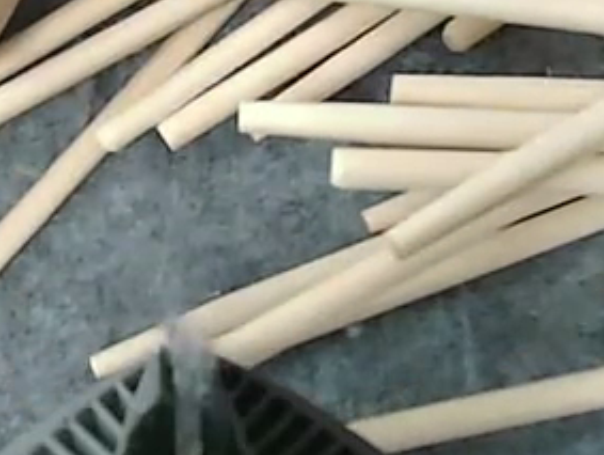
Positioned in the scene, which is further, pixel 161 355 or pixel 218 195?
pixel 218 195

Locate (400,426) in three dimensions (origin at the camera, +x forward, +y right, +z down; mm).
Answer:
(148, 15, 30)

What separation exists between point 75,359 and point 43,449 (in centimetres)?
5.1

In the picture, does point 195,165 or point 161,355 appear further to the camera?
point 195,165

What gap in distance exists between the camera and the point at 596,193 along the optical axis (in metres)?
0.154

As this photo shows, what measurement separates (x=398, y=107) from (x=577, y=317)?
0.143 ft

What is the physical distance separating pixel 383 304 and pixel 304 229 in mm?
19

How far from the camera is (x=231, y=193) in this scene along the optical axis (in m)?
0.164

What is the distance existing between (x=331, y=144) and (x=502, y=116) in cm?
3.0

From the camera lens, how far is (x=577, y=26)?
0.505 ft

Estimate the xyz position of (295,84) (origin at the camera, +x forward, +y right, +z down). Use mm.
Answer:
(164, -1, -24)

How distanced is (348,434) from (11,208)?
0.083m

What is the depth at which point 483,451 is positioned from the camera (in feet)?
0.494

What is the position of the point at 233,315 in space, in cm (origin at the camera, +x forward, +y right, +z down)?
(15.6, -1.1, 1.4)

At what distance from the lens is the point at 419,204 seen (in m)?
0.158

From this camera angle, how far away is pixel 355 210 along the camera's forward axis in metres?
0.162

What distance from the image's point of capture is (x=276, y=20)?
0.544 feet

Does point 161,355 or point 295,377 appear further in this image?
point 295,377

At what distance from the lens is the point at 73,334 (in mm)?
160

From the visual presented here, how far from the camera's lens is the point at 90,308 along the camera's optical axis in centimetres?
16.1
